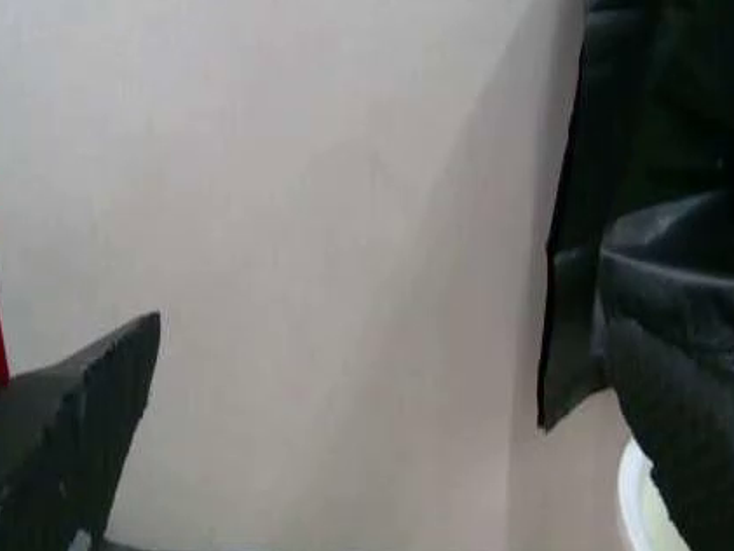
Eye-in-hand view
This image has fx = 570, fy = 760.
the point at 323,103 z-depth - 47 centimeters.
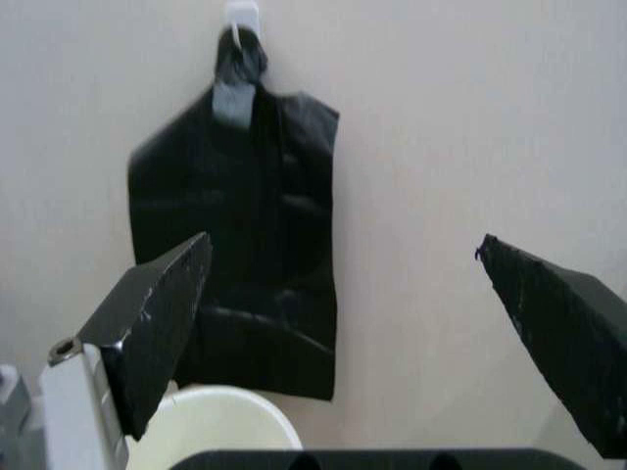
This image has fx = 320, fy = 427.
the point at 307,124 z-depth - 44 centimeters.
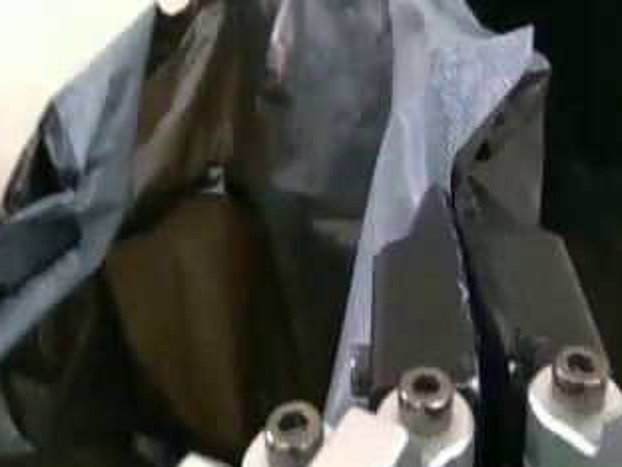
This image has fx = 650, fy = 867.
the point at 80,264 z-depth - 25 centimeters.
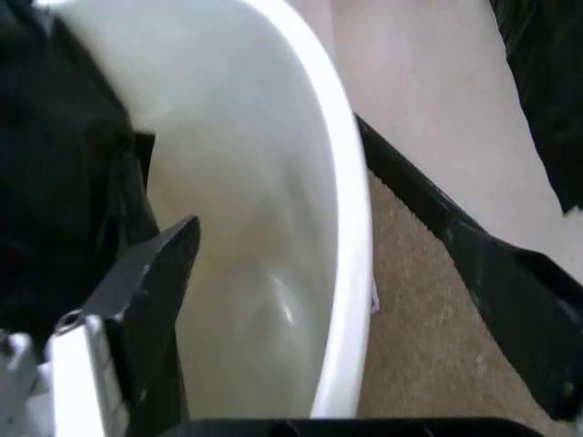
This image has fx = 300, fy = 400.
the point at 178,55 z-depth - 17 centimeters.
